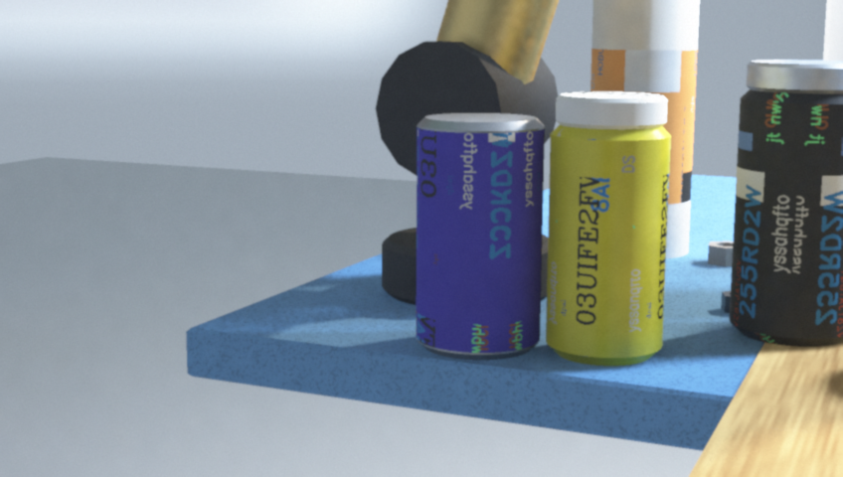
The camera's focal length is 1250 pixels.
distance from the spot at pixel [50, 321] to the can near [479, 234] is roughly 273 centimetres
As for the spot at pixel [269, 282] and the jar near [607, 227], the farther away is the spot at pixel [269, 282].
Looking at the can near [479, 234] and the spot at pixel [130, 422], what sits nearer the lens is the can near [479, 234].
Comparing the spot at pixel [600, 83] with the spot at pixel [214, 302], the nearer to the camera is the spot at pixel [600, 83].
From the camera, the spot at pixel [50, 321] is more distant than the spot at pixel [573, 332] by 254 centimetres.
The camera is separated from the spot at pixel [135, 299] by 341 centimetres.
